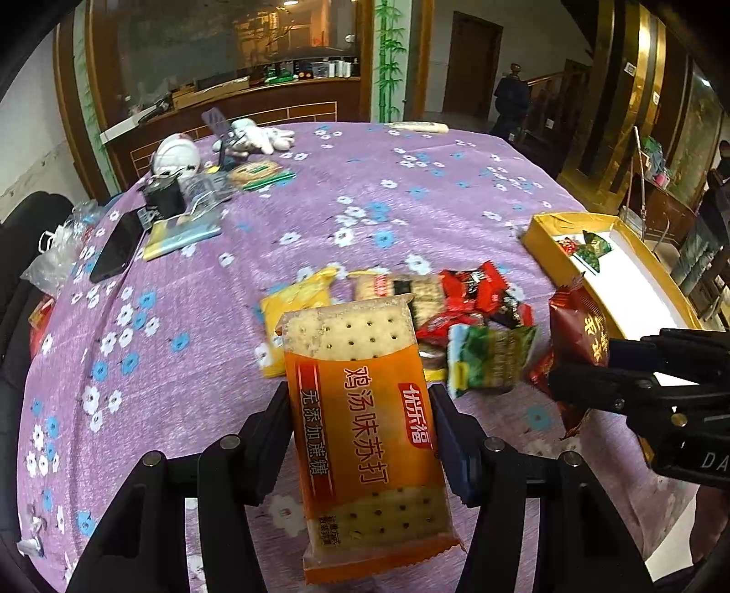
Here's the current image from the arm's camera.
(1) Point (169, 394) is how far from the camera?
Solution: 0.174 m
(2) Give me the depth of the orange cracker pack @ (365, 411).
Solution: 0.101 m
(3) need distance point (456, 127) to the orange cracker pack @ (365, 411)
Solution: 4.254 m
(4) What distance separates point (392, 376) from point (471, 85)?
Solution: 5.267 m
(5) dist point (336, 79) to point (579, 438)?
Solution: 1.283 m
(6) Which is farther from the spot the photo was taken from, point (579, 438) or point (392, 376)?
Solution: point (579, 438)
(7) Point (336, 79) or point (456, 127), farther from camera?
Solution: point (456, 127)
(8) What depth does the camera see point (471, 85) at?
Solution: 3.227 m
